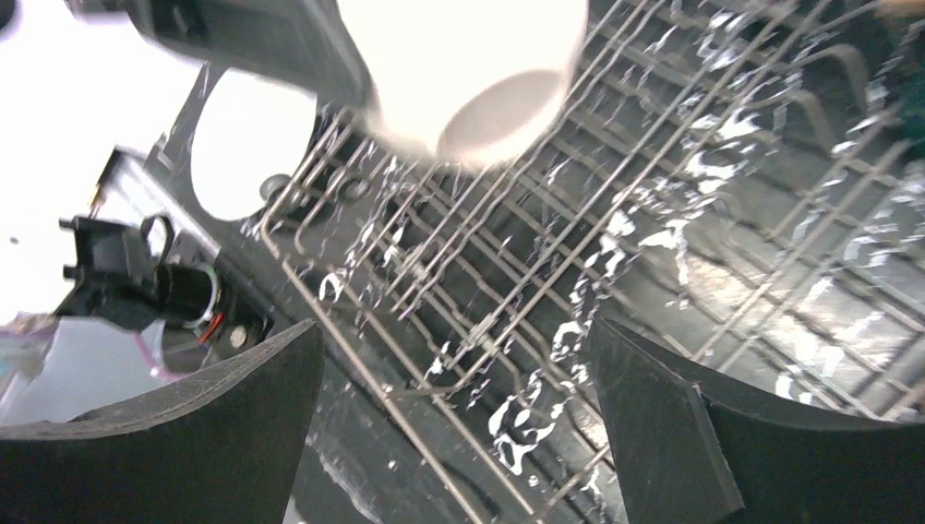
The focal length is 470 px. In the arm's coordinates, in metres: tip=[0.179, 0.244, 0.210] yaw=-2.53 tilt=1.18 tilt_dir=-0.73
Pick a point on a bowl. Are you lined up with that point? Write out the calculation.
Bowl: at (480, 78)
Going straight down, the gripper lands at: (596, 357)
Gap right in the image: about 0.022 m (as if seen from straight overhead; perspective puts the point's pixel left of the landing spot)
Gap up in the image: about 0.065 m
Image right, in the arm's axes = (cos(yaw), sin(yaw)) = (cos(-2.53), sin(-2.53)) = (-0.819, -0.574)
Image up, in the arm's axes = (-sin(yaw), cos(yaw)) = (0.574, -0.819)
Move = gap right * image right + gap up * image up = 0.022 * (-0.819, -0.574) + 0.065 * (0.574, -0.819) = (0.019, -0.066) m
New position = tip + move = (0.179, 0.244) + (0.019, -0.066) = (0.198, 0.178) m
Distance to move = sqrt(0.019^2 + (-0.066)^2) = 0.069 m
Lined up (within 0.02 m)? 0.069 >= 0.02, so no
